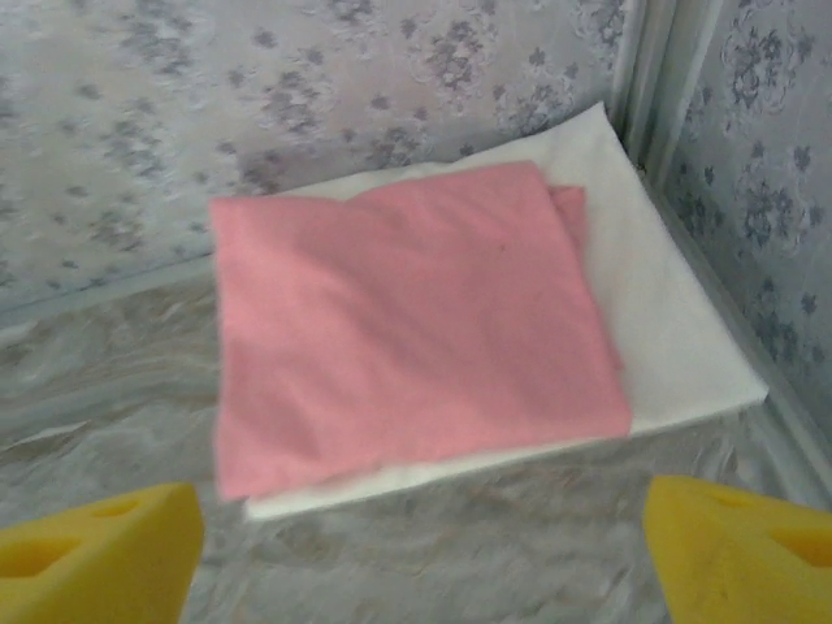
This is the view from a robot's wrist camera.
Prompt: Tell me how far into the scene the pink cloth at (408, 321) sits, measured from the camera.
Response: 29.8 cm

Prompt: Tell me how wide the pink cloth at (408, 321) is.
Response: 23.0 cm

